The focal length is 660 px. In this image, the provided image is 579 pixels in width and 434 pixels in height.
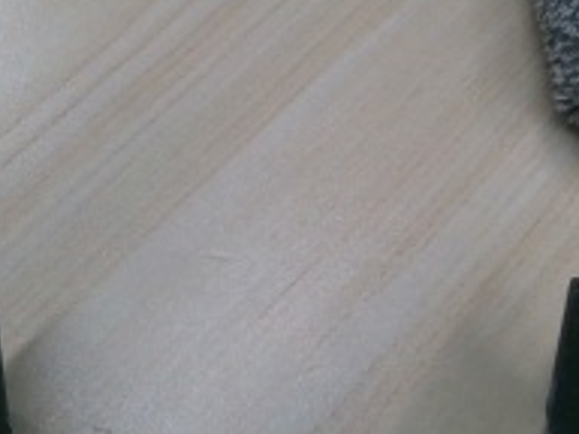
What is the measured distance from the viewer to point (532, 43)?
150mm

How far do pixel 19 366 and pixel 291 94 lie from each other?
74mm

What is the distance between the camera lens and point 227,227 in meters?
0.117

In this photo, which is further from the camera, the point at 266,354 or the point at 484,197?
the point at 484,197

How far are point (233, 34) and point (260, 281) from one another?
0.195 ft

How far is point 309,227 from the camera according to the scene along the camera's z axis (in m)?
0.119

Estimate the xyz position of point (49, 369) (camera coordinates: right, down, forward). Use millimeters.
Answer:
(-38, 24, 99)

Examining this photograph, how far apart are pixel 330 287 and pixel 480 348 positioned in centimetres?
2.6

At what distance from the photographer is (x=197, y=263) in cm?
11.2

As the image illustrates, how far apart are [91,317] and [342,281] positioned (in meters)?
0.043

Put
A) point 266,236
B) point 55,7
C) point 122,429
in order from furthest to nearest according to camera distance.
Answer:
point 55,7 → point 266,236 → point 122,429

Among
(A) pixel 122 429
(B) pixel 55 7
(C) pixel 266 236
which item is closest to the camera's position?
(A) pixel 122 429

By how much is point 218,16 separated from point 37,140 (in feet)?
0.161

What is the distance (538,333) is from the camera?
11.2 centimetres

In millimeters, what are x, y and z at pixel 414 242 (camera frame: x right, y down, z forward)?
(22, 5, 119)

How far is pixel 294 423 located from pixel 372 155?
55 mm

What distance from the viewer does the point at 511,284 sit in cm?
11.7

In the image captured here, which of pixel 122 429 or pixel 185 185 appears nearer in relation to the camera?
pixel 122 429

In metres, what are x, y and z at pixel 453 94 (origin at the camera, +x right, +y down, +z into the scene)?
(0.033, -0.024, 0.140)

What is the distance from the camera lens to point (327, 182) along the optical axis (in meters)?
0.124

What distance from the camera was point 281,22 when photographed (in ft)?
0.480

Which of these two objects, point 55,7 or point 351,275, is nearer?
point 351,275

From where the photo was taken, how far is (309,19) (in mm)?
148
